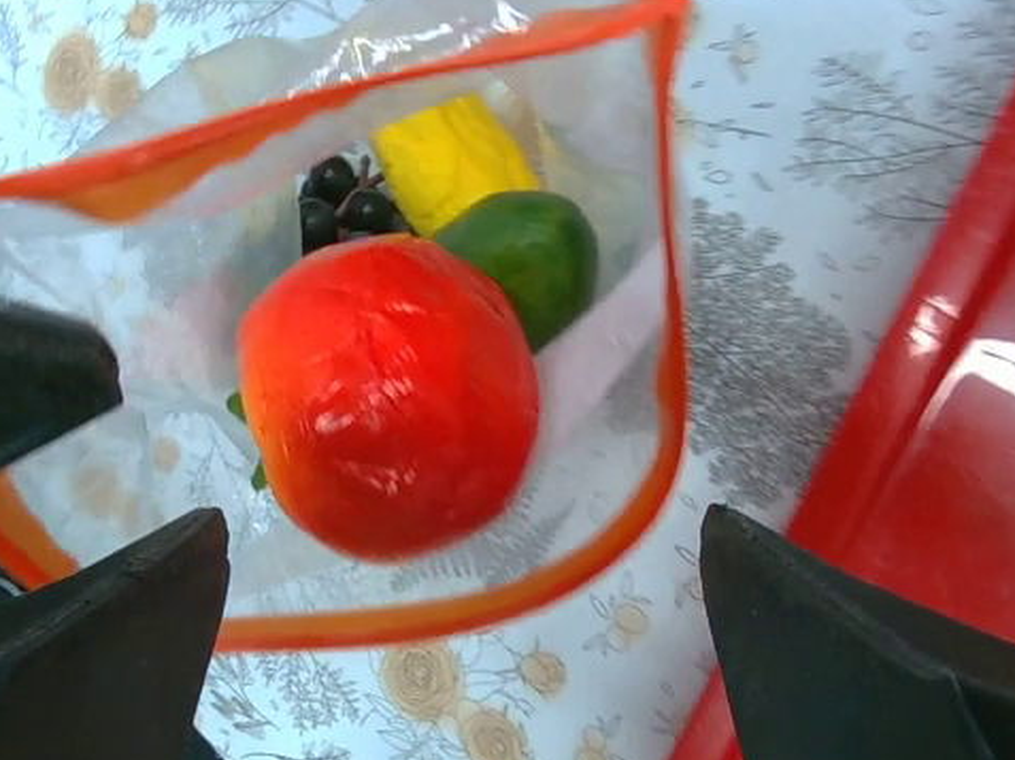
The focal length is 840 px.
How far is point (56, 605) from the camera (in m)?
0.098
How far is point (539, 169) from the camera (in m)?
0.319
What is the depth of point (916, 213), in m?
0.272
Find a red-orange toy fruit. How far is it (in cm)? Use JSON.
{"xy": [392, 392], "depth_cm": 15.9}
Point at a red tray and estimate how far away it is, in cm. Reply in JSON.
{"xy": [984, 482], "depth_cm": 26.1}
